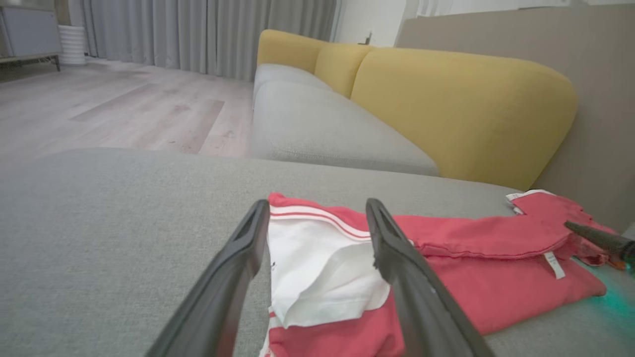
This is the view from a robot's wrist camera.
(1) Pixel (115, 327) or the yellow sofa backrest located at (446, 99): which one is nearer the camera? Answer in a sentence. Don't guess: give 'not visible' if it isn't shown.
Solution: Pixel (115, 327) is in front.
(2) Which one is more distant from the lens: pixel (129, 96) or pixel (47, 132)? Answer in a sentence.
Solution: Pixel (129, 96) is further.
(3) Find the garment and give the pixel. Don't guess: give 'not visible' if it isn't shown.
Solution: (471, 277)
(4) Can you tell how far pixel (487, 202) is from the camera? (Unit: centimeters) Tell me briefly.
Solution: 45.3 centimeters, roughly.
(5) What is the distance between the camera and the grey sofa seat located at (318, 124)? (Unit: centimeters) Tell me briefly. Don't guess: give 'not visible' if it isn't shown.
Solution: Maybe 74.5 centimeters.
